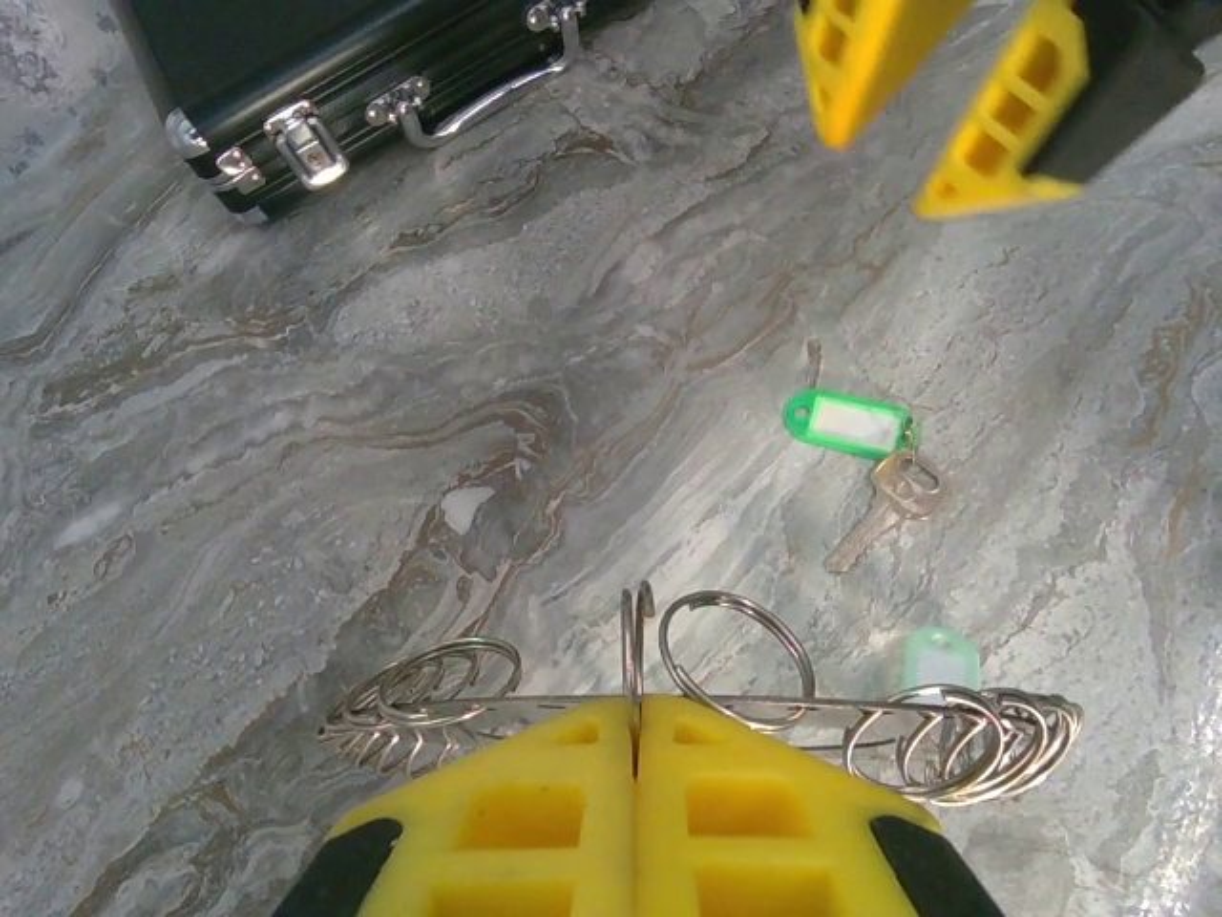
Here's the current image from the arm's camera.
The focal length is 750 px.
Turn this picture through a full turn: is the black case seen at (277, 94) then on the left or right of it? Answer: left
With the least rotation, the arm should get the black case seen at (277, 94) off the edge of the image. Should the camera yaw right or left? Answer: right
